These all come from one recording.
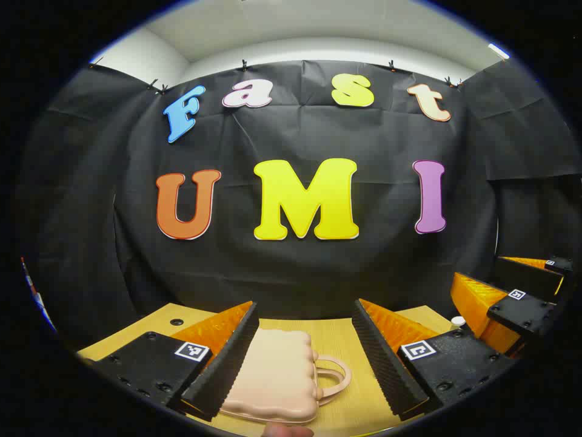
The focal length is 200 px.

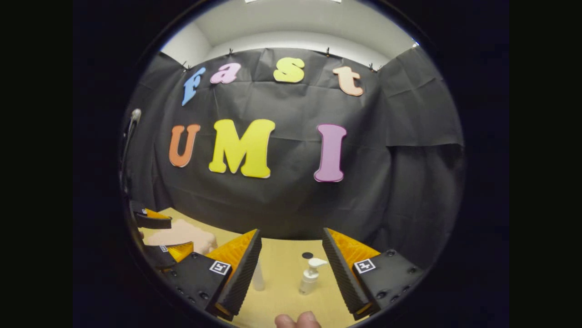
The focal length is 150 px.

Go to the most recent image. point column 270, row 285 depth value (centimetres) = 39.7
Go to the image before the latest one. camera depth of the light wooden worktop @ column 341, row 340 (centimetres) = 45.2
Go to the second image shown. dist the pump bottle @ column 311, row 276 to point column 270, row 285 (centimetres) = 19.1
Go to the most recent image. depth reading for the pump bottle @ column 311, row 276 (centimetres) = 33.2
